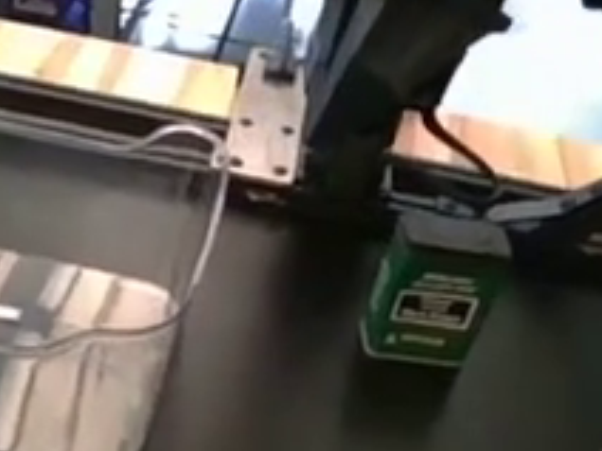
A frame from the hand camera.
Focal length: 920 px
**Question:** Farther one, the spot at [330, 180] or the spot at [475, 426]?
**Answer:** The spot at [330, 180]

**Question:** How much more distant from the viewpoint is the spot at [546, 302] than the spot at [472, 407] (centimeters)?
**Answer:** 9.3 cm

**Question:** Less than 30 cm between the lens and the spot at [413, 219]?
**Answer:** No

**Question:** Which is the closer of the two, the spot at [543, 194] or the spot at [137, 285]?
**Answer:** The spot at [137, 285]

